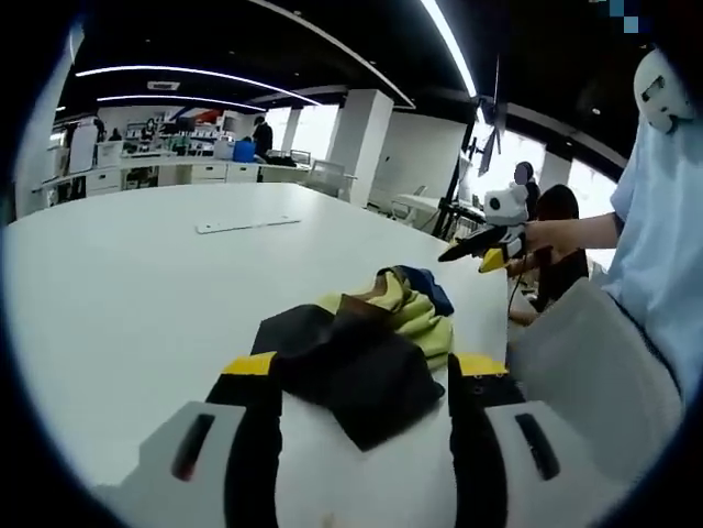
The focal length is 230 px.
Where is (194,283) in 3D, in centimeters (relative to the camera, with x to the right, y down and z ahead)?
(-23.4, 3.7, 26.1)

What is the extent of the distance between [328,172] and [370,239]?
2646 millimetres

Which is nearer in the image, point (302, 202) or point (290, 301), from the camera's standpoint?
point (290, 301)

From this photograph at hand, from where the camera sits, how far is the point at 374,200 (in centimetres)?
522.3

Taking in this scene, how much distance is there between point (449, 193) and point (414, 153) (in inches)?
169.06

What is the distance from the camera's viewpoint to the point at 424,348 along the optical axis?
0.780 ft

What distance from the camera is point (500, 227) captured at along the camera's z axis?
14.44 inches

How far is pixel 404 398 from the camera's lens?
0.555ft

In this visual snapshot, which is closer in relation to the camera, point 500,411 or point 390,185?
point 500,411

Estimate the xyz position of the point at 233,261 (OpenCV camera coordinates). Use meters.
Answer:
(-0.215, 0.008, 0.345)

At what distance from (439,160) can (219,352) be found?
17.214 ft

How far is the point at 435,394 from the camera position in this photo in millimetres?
181

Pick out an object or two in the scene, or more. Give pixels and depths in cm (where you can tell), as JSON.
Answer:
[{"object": "thin white strip", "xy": [246, 226], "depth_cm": 49.8}, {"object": "crumpled garment", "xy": [349, 342], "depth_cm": 19.2}, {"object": "light blue shirt", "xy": [659, 253]}, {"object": "white table", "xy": [120, 287]}]

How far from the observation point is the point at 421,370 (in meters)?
0.20

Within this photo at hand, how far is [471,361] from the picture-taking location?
0.09 metres

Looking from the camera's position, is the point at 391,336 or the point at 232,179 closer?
the point at 391,336

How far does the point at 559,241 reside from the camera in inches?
12.18

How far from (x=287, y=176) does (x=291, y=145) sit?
12.450 ft
